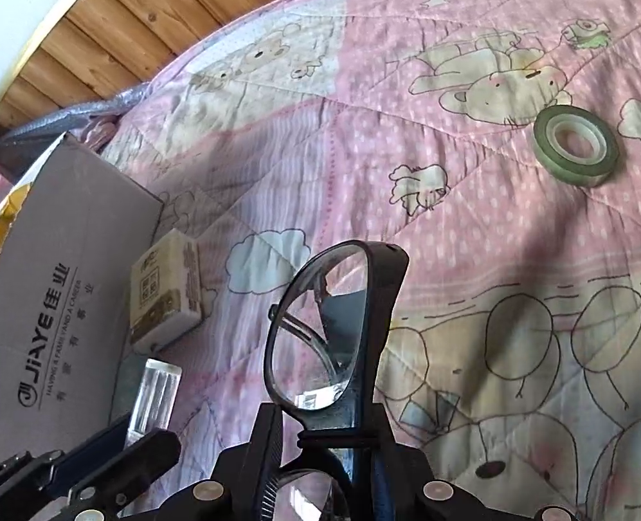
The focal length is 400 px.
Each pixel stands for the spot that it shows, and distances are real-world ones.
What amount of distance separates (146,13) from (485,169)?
0.529 m

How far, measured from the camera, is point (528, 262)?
0.160 m

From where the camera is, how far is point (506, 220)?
0.176 m

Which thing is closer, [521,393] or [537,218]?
[521,393]

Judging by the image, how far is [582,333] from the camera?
13.6 cm

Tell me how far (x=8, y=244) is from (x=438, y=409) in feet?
0.928

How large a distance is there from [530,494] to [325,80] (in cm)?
32.1

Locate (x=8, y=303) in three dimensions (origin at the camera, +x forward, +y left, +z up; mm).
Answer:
(205, 210, -21)

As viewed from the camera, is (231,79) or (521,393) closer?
(521,393)

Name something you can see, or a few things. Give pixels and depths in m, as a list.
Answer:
- quilt [516,247]: 0.166 m
- box [66,298]: 0.247 m

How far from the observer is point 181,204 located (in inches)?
13.27

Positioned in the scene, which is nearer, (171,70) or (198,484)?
(198,484)

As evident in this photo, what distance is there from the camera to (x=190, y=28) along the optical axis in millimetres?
485

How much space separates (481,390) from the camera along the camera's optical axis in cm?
14.7

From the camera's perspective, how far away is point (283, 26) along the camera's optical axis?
423 mm

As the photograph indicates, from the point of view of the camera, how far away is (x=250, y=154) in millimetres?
313

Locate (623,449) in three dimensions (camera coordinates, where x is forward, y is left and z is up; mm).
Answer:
(104, -116, -66)
